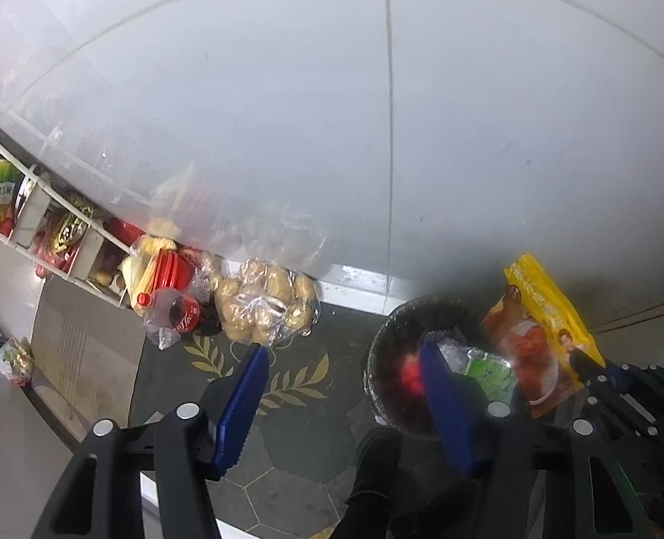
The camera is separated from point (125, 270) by 0.831 m.
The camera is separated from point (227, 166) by 0.390 m.
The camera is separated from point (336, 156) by 0.315 m.
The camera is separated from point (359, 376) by 0.783 m.
